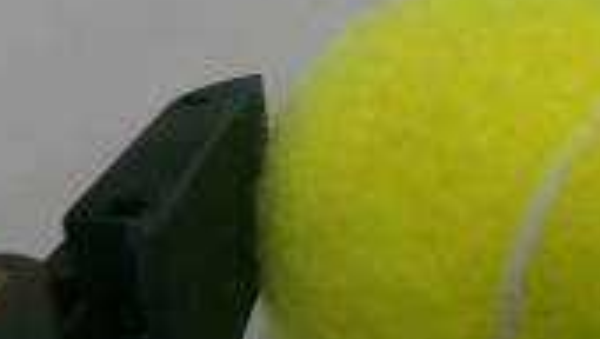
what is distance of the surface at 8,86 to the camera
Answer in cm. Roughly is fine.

15

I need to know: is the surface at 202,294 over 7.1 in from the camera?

No.

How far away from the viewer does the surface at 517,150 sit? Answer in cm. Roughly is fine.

7

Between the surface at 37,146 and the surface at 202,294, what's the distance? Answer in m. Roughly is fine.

0.07

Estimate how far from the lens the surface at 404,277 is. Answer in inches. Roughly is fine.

3

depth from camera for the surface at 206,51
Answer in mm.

150

